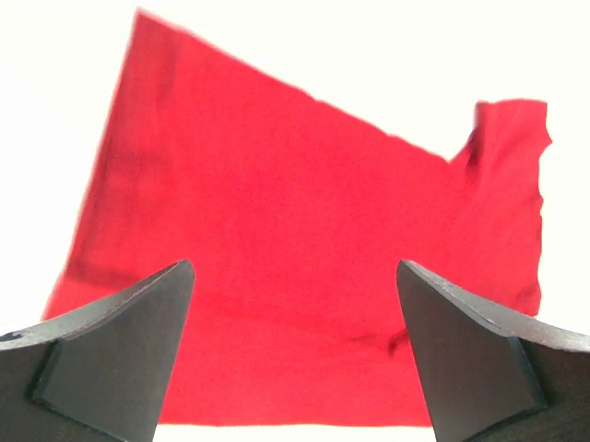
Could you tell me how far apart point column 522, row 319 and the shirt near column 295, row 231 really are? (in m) ~0.290 m
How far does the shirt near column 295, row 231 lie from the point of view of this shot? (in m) ~0.370 m
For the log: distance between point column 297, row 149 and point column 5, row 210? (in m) ~0.249 m
